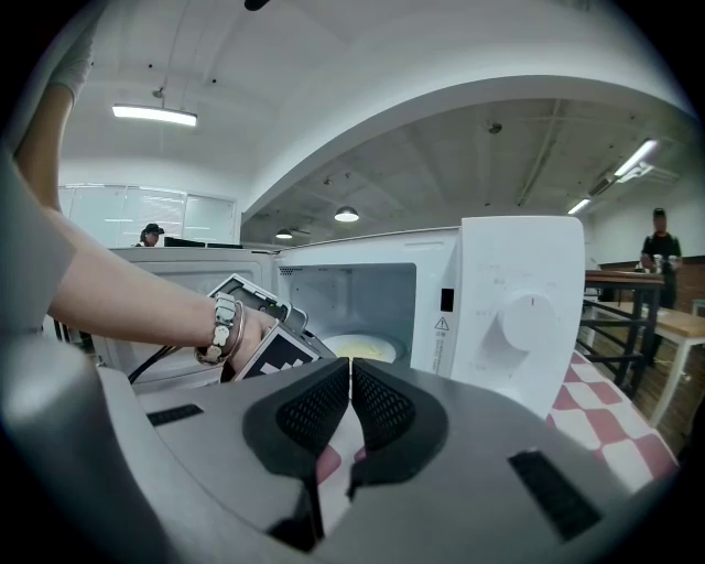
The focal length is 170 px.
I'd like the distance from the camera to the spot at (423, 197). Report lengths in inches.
174.4 inches.
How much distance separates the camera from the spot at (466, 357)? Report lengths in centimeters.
11.4 centimeters.
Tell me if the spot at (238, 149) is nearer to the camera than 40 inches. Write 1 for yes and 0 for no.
0
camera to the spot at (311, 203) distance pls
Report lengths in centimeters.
453.4 centimeters.
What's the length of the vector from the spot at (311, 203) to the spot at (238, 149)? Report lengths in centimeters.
240.8 centimeters.
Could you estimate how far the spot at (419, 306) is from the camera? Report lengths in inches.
6.6 inches.
